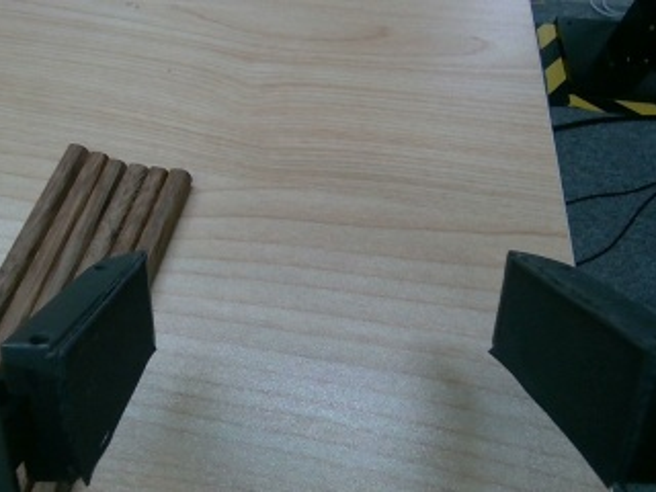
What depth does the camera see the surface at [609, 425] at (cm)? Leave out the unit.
7.3
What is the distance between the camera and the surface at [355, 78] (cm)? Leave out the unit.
17.8
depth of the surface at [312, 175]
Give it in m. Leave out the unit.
0.151
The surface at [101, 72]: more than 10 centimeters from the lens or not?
Yes
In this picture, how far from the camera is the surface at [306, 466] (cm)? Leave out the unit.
10.5
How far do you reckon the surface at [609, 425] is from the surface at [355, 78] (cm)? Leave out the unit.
14.5
